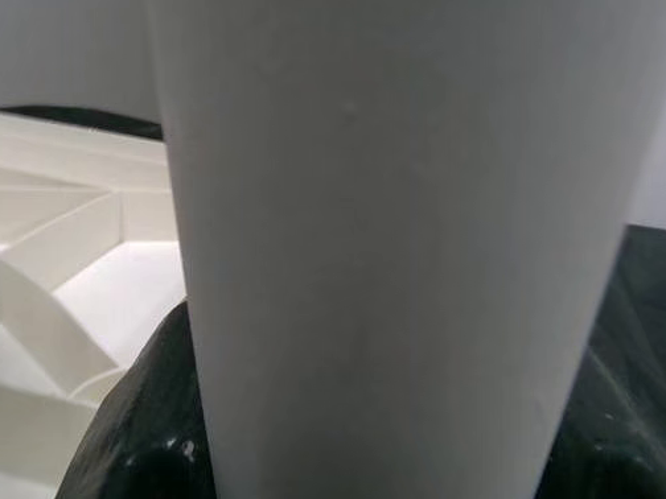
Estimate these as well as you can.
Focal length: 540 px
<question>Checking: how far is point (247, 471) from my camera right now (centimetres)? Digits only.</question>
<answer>5.7</answer>
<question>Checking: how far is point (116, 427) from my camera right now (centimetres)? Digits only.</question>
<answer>5.8</answer>
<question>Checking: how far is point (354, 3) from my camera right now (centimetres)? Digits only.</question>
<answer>4.2</answer>
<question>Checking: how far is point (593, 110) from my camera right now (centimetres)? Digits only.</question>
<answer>4.9</answer>
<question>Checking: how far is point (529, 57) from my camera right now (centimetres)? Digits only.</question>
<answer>4.5</answer>
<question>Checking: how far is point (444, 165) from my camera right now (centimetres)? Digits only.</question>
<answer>4.7</answer>
